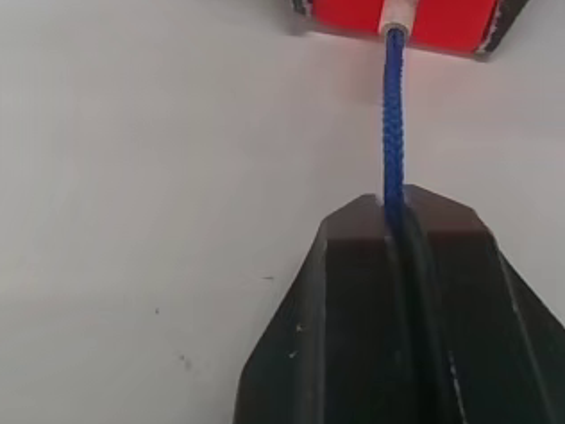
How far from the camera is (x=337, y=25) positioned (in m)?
0.119

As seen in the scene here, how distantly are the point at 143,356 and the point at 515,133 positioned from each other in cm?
6.7

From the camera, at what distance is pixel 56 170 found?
110mm

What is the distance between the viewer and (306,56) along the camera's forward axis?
0.392ft

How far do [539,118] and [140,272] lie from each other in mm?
68

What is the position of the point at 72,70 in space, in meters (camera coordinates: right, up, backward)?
(-0.035, 0.024, -0.119)

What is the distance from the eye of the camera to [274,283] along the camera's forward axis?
0.100m

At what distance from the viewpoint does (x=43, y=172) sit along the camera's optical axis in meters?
0.110

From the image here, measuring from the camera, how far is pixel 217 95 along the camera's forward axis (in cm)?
11.6

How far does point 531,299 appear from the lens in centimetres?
7.1

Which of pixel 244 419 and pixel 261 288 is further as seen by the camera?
pixel 261 288

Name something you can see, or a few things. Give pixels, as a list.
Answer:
- dark-blue lace (388, 106)

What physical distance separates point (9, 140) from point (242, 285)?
4.5 centimetres

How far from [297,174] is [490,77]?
39 millimetres

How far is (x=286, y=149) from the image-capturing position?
0.361 feet

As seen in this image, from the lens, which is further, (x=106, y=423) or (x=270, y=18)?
(x=270, y=18)

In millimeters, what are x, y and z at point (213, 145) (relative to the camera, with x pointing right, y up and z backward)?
(-11, 11, -111)

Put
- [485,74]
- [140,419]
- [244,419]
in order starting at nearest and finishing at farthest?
1. [244,419]
2. [140,419]
3. [485,74]
